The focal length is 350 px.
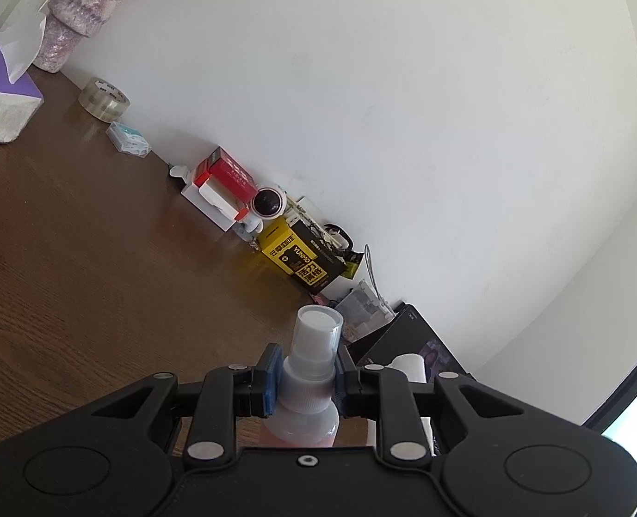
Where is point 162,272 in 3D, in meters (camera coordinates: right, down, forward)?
(-0.171, 0.015, 0.352)

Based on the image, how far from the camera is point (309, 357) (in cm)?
11.4

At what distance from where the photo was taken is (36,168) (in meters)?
0.25

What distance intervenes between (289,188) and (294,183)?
1.6 centimetres

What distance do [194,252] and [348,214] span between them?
43.9cm

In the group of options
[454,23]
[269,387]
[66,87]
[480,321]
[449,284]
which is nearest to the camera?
[269,387]

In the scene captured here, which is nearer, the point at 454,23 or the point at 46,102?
the point at 46,102

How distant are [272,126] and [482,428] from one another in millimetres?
676

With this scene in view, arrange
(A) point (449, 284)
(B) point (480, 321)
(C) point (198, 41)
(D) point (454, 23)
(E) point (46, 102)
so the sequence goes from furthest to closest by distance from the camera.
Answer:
1. (B) point (480, 321)
2. (A) point (449, 284)
3. (D) point (454, 23)
4. (C) point (198, 41)
5. (E) point (46, 102)

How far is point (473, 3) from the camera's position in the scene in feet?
1.94

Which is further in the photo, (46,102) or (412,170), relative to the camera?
(412,170)

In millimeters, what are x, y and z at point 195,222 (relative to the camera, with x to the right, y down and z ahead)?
(-197, -59, 529)

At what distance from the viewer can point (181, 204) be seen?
52.9 cm

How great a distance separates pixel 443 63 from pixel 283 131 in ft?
1.34

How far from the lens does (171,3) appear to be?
1.500 feet

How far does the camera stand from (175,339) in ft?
0.96

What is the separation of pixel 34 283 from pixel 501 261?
1.21 metres

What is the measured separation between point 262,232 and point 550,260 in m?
1.13

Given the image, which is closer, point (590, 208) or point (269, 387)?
point (269, 387)

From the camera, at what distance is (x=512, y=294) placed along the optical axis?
1.19 m

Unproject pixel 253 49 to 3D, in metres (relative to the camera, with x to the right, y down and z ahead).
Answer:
(-0.119, -0.396, 0.559)

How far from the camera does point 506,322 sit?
50.21 inches

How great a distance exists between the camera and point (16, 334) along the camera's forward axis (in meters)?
0.15
